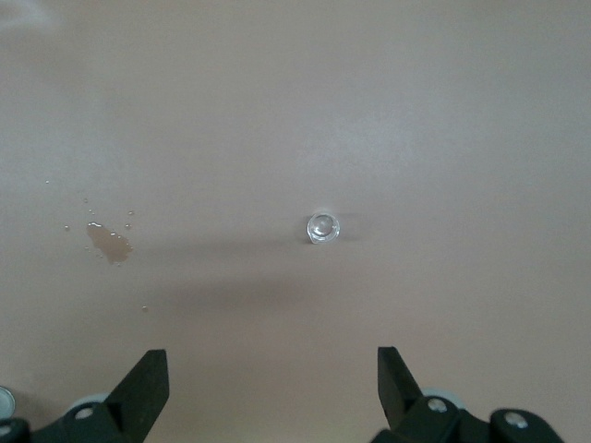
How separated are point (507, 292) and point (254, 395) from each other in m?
0.497

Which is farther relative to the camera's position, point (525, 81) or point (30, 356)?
point (30, 356)

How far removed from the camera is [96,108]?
0.616m

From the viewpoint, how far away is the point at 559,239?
0.612 m

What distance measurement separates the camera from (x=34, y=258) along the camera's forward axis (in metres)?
0.653

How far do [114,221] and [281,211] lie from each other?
0.302 metres

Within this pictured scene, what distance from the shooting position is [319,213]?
0.623m

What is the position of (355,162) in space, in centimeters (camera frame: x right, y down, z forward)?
(9.8, -10.2, 61.1)

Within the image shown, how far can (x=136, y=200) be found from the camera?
2.077ft

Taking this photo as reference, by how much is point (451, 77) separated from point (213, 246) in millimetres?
497

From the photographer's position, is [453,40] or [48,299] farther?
[48,299]

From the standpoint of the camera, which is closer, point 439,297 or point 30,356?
point 439,297

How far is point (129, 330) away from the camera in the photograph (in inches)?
26.08

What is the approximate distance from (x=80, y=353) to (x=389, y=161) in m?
0.671

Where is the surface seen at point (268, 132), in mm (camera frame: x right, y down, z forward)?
(-50, -154, 610)

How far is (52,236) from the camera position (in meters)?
0.647

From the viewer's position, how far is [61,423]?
99mm

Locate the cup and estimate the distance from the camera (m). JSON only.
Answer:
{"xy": [322, 228], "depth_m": 0.626}
